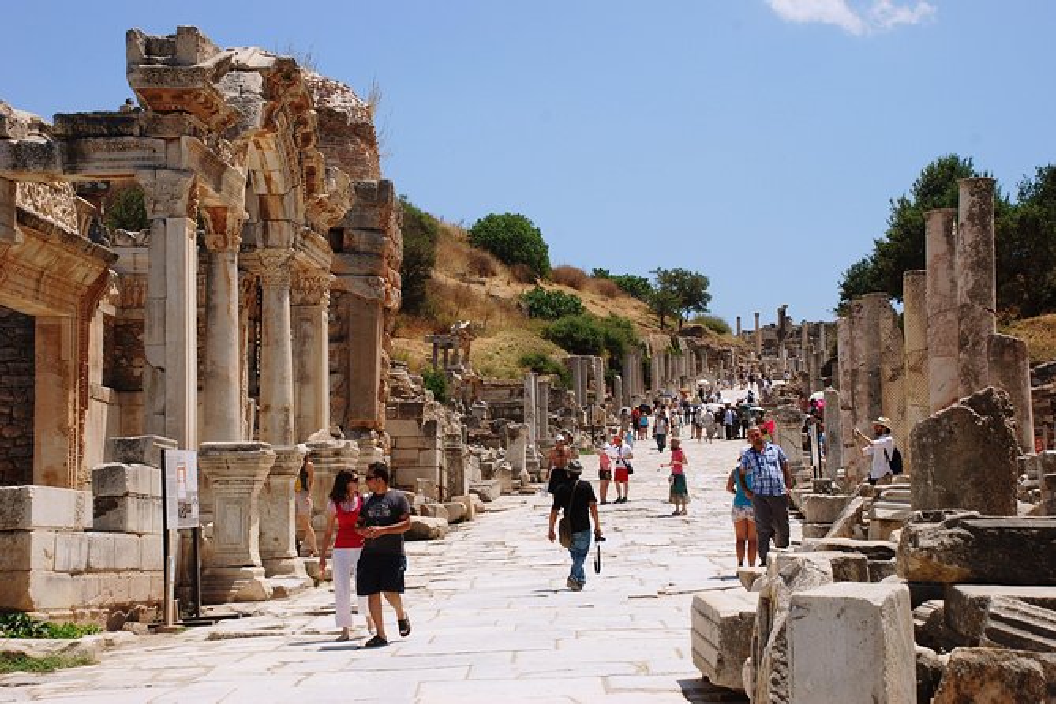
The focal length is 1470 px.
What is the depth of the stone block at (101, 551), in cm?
1246.1
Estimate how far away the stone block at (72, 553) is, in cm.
1197.7
